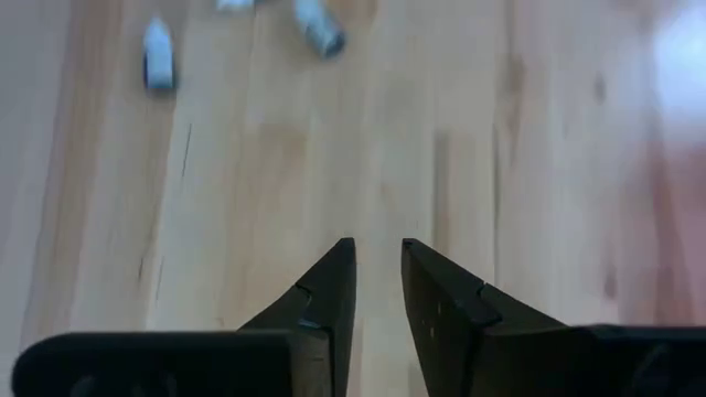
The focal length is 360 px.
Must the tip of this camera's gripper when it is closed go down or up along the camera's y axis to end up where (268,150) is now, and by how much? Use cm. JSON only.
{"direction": "up", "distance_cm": 4.9}

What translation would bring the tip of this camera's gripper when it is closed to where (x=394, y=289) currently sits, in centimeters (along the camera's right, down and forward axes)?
(1.7, 4.1, 12.4)

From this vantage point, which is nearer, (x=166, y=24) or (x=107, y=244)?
(x=107, y=244)

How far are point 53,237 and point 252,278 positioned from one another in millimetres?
124

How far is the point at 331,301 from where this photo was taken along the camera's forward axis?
6.9 centimetres

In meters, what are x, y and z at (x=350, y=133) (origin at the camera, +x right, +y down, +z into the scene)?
(-0.001, -0.043, 0.246)

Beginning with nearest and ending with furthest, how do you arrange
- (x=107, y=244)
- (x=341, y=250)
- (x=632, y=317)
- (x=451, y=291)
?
(x=451, y=291) → (x=341, y=250) → (x=107, y=244) → (x=632, y=317)

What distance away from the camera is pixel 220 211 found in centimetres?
23.1

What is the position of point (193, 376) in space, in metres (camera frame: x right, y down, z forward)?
(-0.016, 0.018, 0.037)

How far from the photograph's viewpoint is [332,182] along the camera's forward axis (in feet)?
0.787

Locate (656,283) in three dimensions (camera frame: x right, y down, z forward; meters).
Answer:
(0.214, 0.061, 0.249)

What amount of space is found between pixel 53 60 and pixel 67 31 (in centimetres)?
2.2

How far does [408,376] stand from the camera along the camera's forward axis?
8.88 inches

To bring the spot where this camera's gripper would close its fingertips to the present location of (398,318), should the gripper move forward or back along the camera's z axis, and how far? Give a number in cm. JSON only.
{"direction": "forward", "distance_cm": 12.1}

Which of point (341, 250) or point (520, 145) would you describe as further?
point (520, 145)

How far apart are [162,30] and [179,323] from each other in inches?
7.40

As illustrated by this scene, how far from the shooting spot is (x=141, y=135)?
23.3 centimetres

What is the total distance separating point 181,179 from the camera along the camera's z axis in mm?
231

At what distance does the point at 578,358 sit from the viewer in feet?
0.128

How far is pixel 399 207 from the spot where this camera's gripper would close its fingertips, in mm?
134

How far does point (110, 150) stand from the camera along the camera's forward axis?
230 mm

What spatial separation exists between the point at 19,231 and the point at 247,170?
142 millimetres

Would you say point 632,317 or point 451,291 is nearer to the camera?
point 451,291

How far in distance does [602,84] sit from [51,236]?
1.292 feet

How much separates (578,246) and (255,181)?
0.226 meters

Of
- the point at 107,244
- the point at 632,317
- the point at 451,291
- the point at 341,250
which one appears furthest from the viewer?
the point at 632,317

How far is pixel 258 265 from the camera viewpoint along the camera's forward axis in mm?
228
